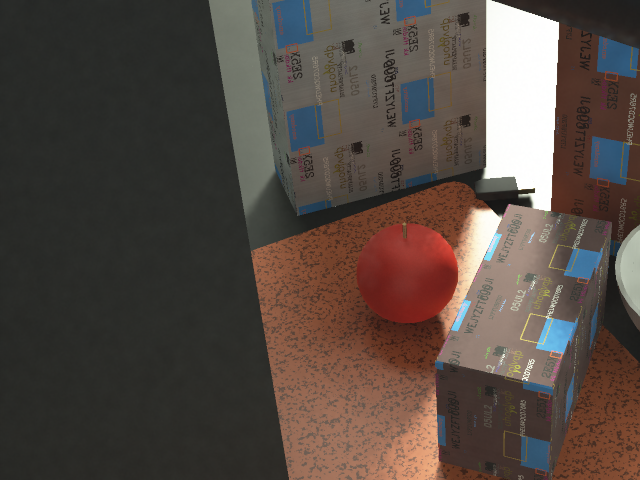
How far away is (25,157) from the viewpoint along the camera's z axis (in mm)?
451

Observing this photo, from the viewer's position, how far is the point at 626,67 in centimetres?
67.1

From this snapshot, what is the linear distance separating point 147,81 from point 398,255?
0.277 metres

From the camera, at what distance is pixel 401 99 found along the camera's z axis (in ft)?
2.589

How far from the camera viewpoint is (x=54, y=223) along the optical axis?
0.473 m

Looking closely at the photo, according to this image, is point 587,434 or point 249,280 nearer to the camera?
point 249,280

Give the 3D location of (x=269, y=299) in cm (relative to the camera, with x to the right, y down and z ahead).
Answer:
(-3.3, 3.9, 75.4)

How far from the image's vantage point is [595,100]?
69.4cm

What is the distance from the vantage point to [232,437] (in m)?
0.581

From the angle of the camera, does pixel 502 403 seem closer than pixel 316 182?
Yes

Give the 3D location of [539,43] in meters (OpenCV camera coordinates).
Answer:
(0.184, -0.165, 0.976)

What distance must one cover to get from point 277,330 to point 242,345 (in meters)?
0.186

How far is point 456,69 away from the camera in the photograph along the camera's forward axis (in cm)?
78.8

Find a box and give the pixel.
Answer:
(522,344)

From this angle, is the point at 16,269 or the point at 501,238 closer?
the point at 16,269

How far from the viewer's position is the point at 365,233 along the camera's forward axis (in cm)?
79.8

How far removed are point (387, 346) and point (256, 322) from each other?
187 mm

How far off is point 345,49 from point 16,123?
0.347m
